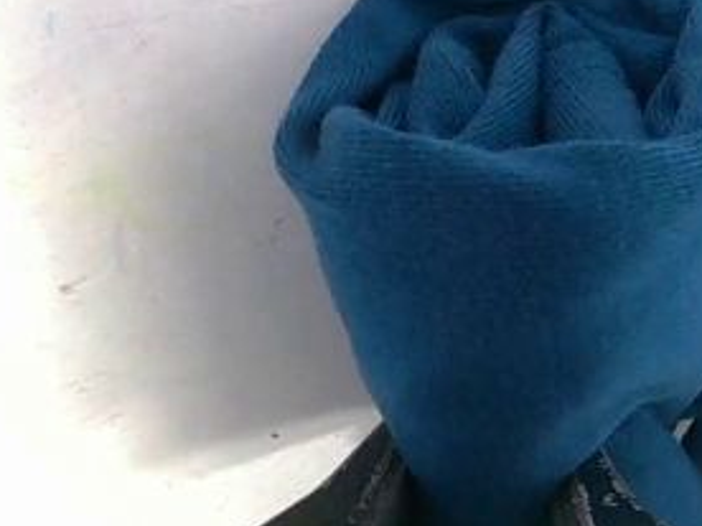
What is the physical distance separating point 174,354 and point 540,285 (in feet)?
0.18

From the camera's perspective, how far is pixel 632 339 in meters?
0.12

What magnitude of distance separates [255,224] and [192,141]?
14 millimetres

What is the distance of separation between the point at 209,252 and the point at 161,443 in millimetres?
31

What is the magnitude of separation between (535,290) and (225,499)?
69mm

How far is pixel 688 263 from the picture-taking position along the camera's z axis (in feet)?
0.39

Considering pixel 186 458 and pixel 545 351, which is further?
pixel 186 458

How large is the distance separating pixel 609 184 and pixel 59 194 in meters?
0.06

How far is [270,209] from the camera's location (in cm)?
13.5

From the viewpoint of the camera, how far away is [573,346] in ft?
0.37

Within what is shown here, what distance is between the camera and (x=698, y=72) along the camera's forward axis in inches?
4.75

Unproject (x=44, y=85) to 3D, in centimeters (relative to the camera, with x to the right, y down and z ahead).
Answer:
(-3.3, -2.0, 11.9)

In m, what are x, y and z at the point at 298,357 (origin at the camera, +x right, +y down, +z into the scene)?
(-0.007, 0.014, 0.148)

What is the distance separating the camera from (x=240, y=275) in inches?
5.45

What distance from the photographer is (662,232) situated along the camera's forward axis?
111 mm

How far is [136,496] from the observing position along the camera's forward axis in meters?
0.15

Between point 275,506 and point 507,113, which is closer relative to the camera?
point 507,113

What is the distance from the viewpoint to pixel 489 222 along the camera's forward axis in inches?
4.23

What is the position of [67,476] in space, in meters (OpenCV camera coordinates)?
(-0.038, 0.030, 0.144)

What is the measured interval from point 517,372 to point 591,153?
27 millimetres
